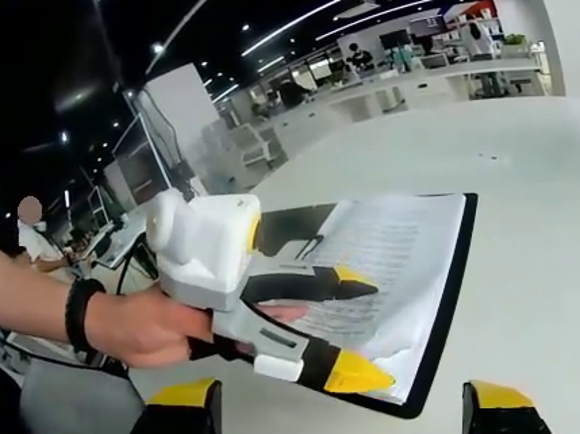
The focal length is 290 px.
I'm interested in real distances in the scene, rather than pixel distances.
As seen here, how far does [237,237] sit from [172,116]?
15.606ft

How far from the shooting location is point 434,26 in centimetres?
359.4

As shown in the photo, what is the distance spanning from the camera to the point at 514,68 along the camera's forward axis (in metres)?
1.484

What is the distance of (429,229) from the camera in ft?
1.049

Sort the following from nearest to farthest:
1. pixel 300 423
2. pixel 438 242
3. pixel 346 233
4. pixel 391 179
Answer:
pixel 300 423, pixel 438 242, pixel 346 233, pixel 391 179

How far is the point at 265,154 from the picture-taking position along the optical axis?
11.176 feet

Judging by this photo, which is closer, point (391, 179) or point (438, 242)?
point (438, 242)

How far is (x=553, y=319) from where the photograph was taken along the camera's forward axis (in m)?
0.143

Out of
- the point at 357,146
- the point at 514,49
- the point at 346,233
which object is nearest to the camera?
the point at 346,233

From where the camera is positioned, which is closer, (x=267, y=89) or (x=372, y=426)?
(x=372, y=426)

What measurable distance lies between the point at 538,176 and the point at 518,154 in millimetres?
97

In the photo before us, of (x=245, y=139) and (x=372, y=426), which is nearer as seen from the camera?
(x=372, y=426)

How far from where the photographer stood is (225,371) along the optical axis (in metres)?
0.284

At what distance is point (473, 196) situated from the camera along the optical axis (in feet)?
1.107

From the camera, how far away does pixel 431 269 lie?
25.6 cm

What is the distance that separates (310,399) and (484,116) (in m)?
0.796

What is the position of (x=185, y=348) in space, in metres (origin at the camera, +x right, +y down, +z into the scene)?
(-0.090, 0.103, 0.207)

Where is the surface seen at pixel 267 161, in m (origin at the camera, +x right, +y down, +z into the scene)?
(-0.289, -0.680, 3.456)

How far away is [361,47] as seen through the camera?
4774mm

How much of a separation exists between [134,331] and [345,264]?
24.1cm

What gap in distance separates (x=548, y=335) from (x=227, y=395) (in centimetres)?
30.6

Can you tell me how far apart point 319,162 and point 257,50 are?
16.411ft

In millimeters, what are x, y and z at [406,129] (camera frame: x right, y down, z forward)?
(334, -274, 778)
